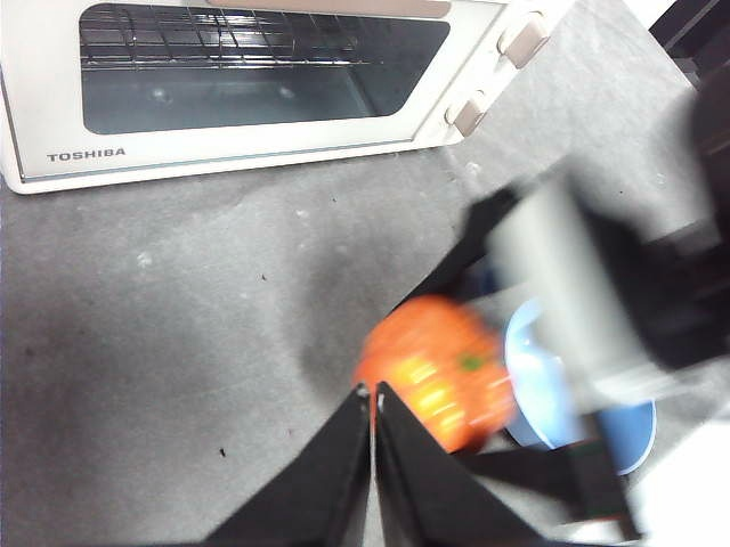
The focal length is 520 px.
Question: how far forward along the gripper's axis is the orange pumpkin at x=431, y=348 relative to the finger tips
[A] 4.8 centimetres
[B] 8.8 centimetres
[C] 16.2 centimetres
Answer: B

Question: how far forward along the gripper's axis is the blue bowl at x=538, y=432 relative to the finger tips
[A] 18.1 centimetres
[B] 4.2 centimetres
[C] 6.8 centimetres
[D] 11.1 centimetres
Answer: A

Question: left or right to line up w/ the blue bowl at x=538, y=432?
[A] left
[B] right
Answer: B

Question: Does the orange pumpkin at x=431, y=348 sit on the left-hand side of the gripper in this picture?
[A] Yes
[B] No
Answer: B

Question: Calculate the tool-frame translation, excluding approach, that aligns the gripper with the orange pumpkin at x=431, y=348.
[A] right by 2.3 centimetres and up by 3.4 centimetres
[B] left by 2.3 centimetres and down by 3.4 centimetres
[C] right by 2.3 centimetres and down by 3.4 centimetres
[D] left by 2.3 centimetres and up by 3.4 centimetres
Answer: C

